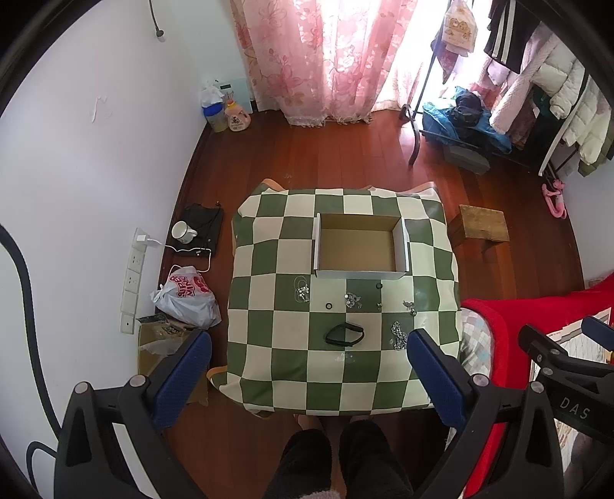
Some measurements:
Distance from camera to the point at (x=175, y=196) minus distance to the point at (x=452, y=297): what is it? Just about 57.2 centimetres.
